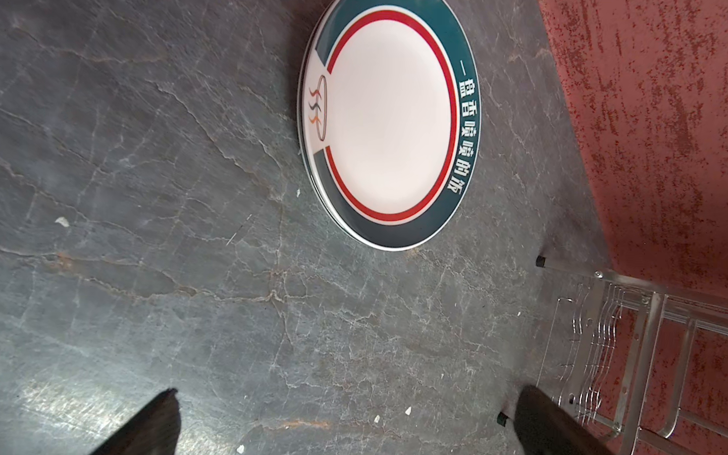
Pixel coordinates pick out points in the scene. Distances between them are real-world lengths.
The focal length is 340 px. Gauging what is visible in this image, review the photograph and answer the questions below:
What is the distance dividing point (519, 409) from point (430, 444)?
37.8 cm

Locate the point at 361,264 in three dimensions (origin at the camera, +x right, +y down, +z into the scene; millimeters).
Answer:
(-3, 30, 307)

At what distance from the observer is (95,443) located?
19.4cm

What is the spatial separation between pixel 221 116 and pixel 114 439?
17.8cm

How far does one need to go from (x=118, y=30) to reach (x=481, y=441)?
0.59 m

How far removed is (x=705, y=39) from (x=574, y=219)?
0.28 meters

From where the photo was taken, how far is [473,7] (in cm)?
35.6

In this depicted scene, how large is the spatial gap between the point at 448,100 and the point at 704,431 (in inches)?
34.98

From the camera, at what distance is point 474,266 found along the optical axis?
0.43m

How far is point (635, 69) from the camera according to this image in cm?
46.9

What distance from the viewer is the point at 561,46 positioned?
0.49 meters

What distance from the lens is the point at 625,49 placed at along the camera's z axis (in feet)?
1.50

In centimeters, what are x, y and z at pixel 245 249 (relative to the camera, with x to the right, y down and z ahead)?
(-8.3, 1.4, 23.4)

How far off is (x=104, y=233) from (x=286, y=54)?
154 millimetres

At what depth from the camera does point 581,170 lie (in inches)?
23.84

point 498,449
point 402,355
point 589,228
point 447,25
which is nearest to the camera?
point 447,25

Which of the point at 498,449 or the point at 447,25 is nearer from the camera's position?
the point at 447,25

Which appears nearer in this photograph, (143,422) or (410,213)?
(143,422)

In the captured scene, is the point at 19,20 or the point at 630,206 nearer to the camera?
the point at 19,20

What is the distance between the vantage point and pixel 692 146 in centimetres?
51.1

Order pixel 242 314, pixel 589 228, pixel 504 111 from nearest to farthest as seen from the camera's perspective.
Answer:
1. pixel 242 314
2. pixel 504 111
3. pixel 589 228

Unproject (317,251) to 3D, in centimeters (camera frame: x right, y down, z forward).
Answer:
(-3.8, 1.8, 27.4)

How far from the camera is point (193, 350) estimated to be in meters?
0.22
